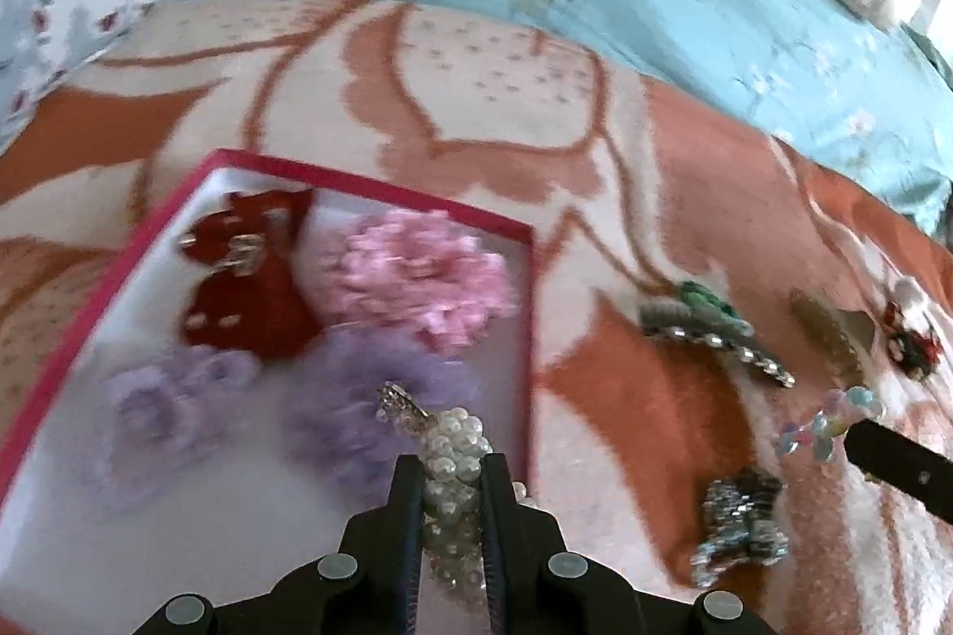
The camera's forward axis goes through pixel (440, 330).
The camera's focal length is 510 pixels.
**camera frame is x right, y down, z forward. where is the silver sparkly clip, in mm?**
[174, 105, 254]

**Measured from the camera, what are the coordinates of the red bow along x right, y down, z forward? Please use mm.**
[-99, -31, 236]

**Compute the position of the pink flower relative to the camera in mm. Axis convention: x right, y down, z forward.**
[-16, -32, 248]

